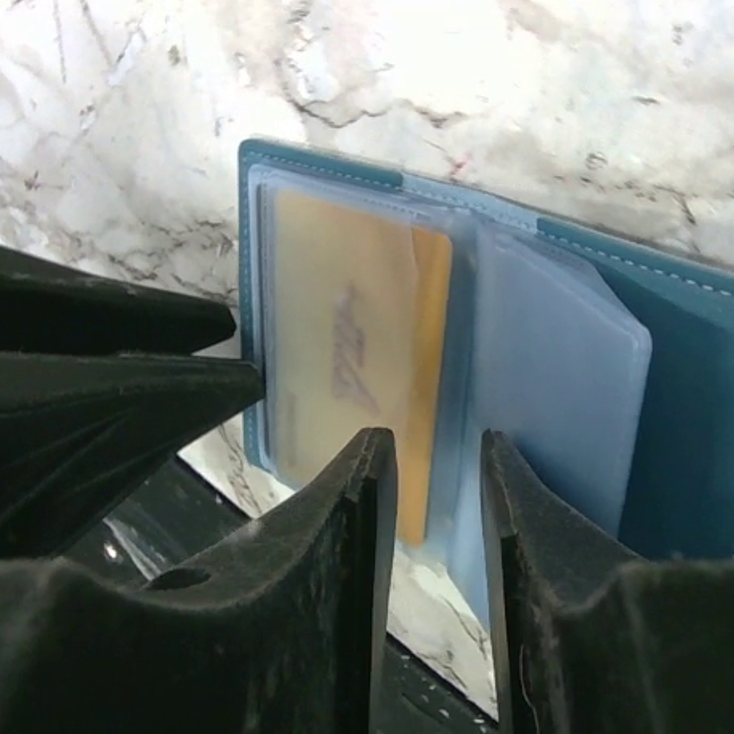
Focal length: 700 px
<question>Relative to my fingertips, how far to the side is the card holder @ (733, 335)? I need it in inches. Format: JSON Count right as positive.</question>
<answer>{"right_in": 2.2}</answer>
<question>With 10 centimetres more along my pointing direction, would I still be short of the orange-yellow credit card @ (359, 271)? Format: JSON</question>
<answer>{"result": false}</answer>
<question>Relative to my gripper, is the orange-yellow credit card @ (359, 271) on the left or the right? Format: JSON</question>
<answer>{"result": "left"}</answer>
